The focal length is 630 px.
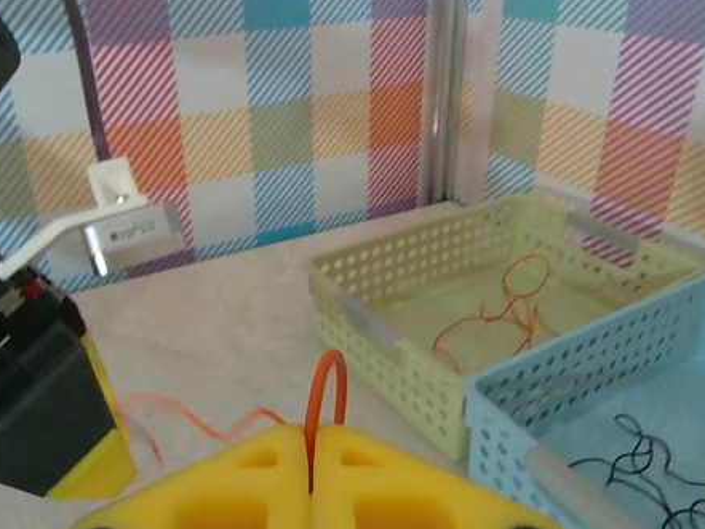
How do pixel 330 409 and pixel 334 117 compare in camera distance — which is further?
pixel 334 117

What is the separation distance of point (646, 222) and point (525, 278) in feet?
0.444

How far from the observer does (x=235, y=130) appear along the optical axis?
0.755m

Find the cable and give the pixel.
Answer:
[314,409]

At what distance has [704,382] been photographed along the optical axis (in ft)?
1.797

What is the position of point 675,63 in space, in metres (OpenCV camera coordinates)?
(0.305, -0.191, 0.606)

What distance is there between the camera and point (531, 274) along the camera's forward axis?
707mm

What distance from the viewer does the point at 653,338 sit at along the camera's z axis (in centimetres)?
53.0

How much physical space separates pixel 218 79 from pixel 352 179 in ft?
0.812

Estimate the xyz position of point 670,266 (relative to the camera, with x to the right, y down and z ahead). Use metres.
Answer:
(0.282, 0.000, 0.583)

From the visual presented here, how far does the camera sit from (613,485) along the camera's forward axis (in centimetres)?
45.2

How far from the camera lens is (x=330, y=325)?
0.567 meters

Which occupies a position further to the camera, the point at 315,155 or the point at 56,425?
the point at 315,155

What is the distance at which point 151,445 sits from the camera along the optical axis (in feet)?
1.568

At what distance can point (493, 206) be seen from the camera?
0.684 metres

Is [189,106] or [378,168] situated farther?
[378,168]

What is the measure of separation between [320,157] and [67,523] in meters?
0.549

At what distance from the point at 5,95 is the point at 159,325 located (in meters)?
0.284
